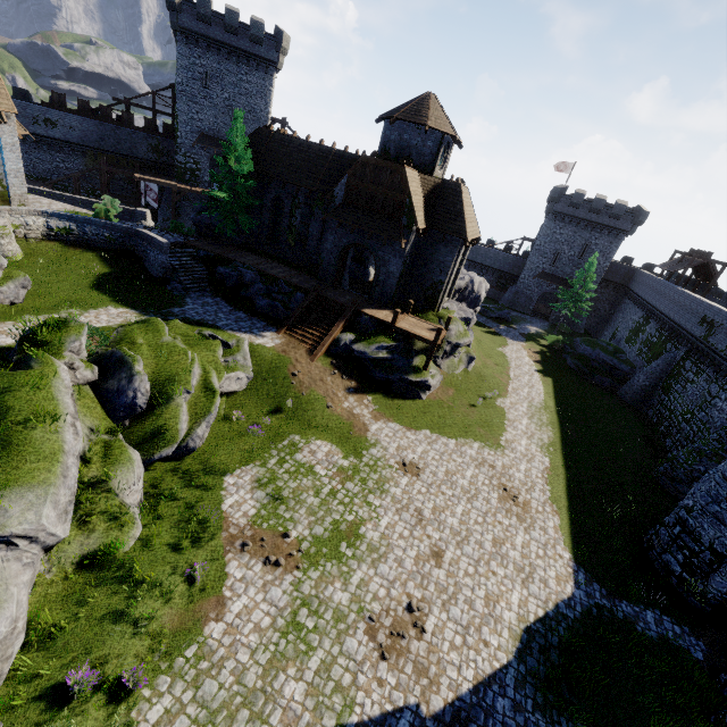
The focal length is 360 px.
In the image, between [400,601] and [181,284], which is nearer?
[400,601]

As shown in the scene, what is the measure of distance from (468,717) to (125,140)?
5490 cm

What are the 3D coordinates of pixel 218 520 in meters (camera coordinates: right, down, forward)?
(-5.28, 5.73, 13.24)

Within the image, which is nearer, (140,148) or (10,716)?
(10,716)

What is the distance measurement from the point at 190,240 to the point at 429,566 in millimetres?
27947

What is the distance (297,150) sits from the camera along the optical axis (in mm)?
29312

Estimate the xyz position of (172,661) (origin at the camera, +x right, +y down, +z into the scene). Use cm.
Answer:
(-502, 782, 953)

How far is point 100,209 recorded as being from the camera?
26359 millimetres

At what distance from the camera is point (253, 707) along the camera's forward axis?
9188 mm

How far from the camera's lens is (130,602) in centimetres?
1003

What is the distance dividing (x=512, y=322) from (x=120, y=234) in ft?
142

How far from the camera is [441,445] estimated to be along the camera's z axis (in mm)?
20578

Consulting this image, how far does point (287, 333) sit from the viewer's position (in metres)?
23.3

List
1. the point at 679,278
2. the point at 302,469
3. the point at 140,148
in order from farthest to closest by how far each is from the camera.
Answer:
1. the point at 140,148
2. the point at 679,278
3. the point at 302,469

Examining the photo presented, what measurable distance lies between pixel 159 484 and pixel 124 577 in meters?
3.84

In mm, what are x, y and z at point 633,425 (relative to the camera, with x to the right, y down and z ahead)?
(22208, 5096, 29922)

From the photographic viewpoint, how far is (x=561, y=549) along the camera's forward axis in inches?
645

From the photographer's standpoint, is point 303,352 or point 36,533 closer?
point 36,533

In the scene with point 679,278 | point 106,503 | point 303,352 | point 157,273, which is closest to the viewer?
point 106,503

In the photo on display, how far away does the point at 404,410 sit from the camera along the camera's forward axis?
2275 centimetres

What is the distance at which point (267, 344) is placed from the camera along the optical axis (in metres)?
21.7

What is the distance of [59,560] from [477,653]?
1280cm

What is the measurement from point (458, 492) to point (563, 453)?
998cm
